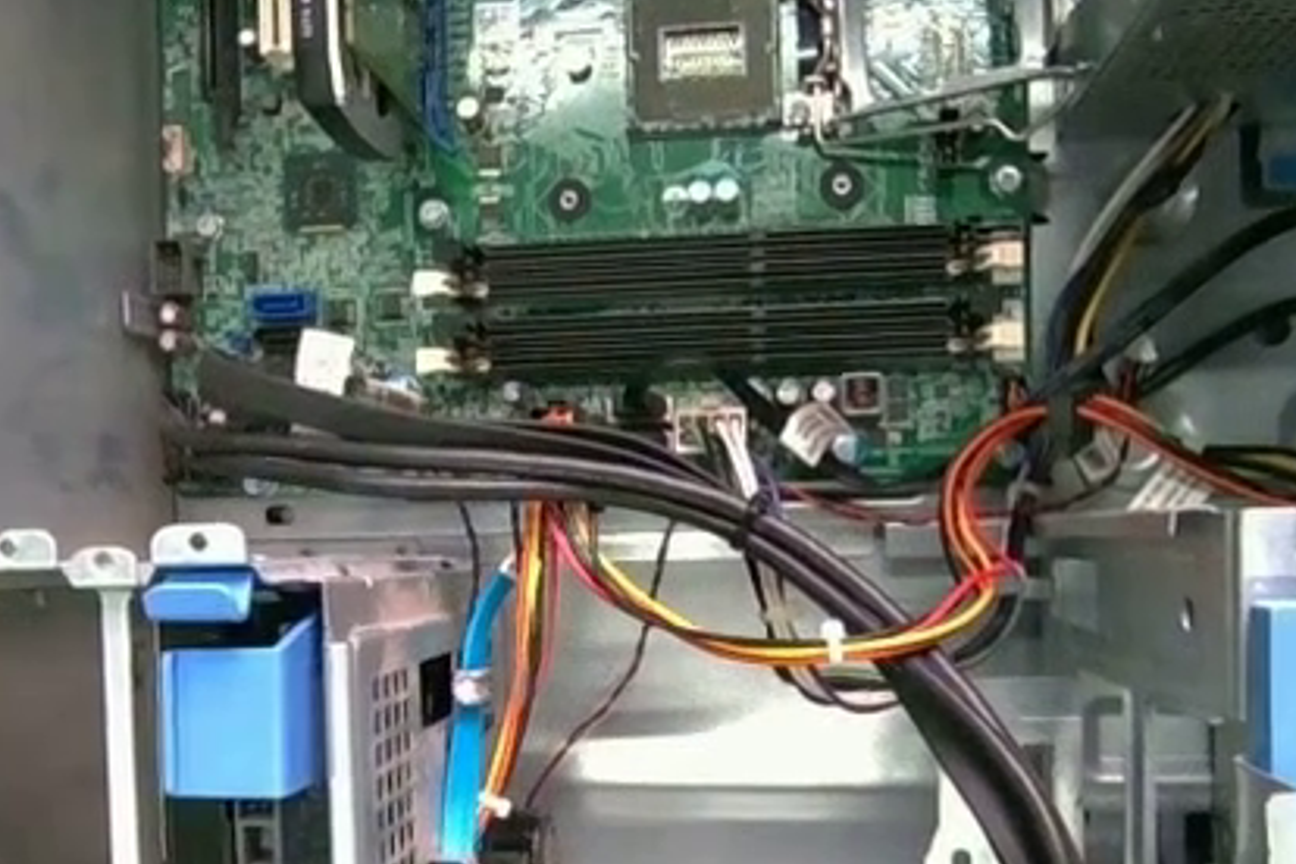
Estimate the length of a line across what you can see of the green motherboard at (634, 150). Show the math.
Real span ≈ 24.0 cm
Endpoints: (164, 150), (1025, 150)
Span in the image = 1025 - 164 = 861 px
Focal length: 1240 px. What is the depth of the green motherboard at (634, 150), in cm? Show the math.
Distance = focal length × real span / span in the image = 1240 × 24.0 / 861 = 34.6 cm
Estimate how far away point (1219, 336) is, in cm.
33.0
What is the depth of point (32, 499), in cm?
30.3
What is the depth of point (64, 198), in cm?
31.8
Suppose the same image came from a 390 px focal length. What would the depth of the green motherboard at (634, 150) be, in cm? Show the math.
Distance = focal length × real span / span in the image = 390 × 24.0 / 861 = 10.9 cm
